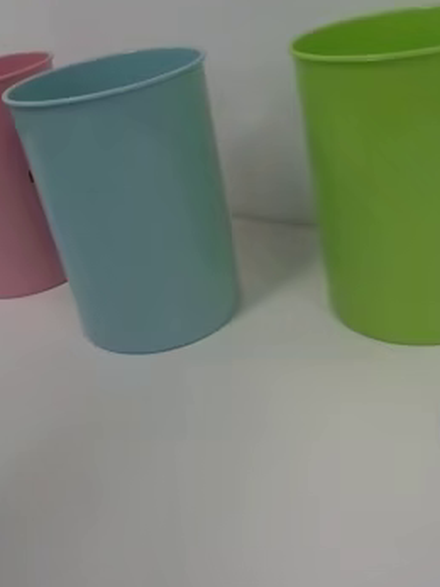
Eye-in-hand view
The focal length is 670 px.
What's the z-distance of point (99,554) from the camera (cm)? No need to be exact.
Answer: Around 40 cm.
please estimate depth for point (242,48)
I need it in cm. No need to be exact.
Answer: Around 61 cm.
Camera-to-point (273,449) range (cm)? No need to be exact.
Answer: Around 45 cm.
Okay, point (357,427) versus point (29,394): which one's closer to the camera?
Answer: Point (357,427).
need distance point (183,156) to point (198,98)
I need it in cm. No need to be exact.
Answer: Around 4 cm.
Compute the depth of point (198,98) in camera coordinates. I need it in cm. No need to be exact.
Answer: Around 47 cm.
